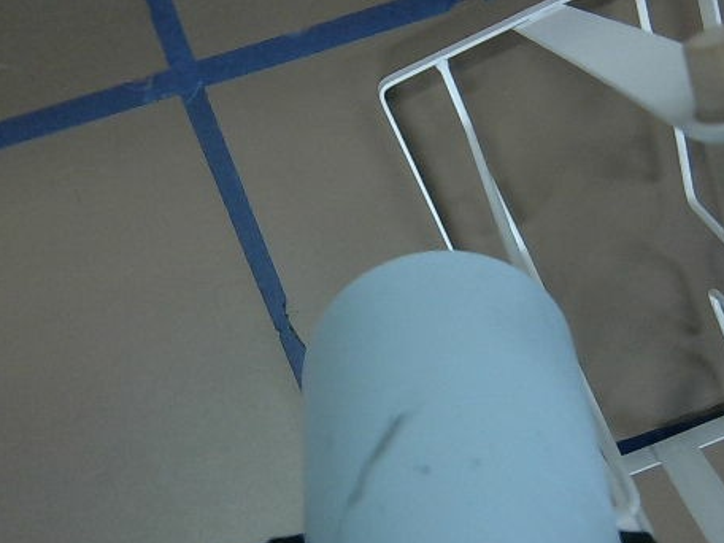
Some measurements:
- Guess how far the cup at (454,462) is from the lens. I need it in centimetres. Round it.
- 14 centimetres
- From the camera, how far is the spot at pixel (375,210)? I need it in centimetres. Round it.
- 32 centimetres
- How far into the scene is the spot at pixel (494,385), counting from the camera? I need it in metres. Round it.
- 0.15 metres
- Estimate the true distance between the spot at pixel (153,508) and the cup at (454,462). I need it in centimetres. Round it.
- 29 centimetres
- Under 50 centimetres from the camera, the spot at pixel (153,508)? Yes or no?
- Yes
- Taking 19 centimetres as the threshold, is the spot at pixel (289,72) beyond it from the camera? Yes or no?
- Yes
